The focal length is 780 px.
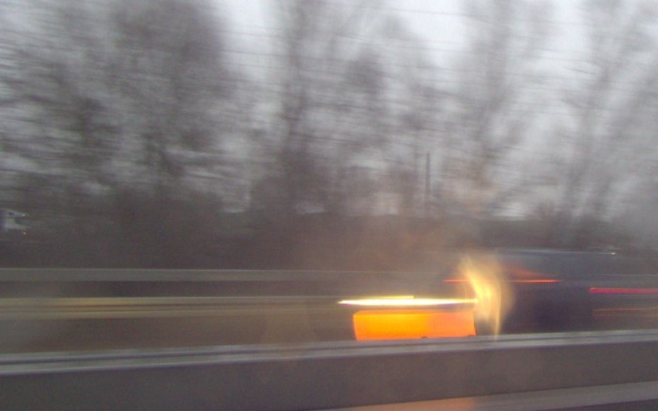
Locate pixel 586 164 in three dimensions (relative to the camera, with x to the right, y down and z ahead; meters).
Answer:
(11.10, -1.72, 32.93)

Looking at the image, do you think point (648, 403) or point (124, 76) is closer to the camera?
point (648, 403)

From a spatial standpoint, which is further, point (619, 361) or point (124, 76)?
point (124, 76)

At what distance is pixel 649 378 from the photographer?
352cm

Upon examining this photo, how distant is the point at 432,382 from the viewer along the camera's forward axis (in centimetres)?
287

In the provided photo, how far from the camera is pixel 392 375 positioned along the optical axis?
110 inches

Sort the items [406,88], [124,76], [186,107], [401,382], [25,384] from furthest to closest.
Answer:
[406,88]
[124,76]
[186,107]
[25,384]
[401,382]

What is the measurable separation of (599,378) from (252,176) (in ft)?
54.6

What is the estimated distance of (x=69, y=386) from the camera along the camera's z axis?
1184 cm

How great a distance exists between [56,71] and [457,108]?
14.8 m

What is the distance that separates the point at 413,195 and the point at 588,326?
96.5 feet

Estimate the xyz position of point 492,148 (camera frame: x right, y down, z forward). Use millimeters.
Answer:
(6333, -2098, 29857)

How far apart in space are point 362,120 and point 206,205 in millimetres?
9532

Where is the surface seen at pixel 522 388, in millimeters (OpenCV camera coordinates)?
(773, 703, 3046)

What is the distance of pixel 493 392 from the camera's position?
3.01m

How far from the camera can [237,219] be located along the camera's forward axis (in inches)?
722

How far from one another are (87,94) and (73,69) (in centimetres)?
95

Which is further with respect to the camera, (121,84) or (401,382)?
(121,84)

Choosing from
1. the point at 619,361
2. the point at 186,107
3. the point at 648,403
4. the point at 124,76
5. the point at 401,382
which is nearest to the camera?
the point at 401,382

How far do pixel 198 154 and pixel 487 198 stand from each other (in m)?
10.8

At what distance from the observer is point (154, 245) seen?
19.7m

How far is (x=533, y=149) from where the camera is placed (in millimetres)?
29034

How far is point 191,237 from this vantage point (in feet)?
55.5
